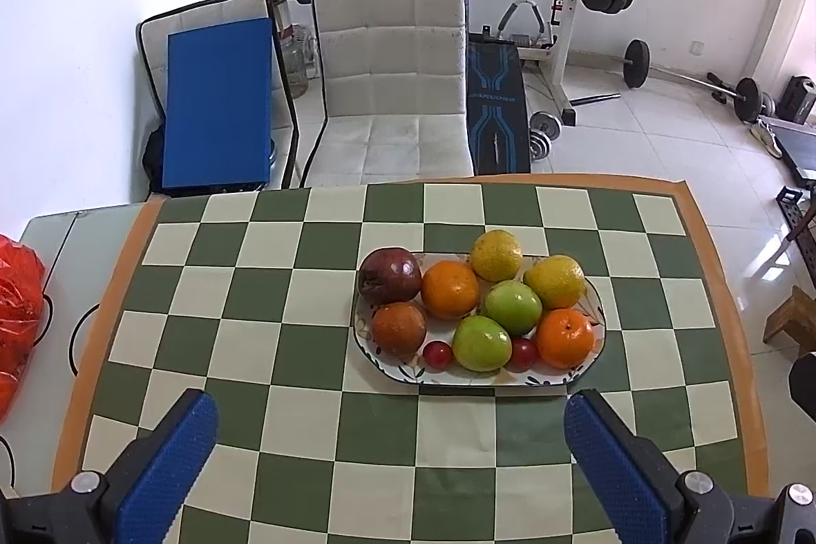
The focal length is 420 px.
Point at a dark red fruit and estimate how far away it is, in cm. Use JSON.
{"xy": [437, 352], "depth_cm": 41.6}
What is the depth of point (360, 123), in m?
1.15
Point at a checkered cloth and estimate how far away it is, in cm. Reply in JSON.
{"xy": [368, 536], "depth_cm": 34.6}
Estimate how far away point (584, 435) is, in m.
0.09
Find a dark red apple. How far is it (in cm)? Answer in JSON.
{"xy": [387, 276], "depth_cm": 41.6}
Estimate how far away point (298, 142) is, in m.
1.20
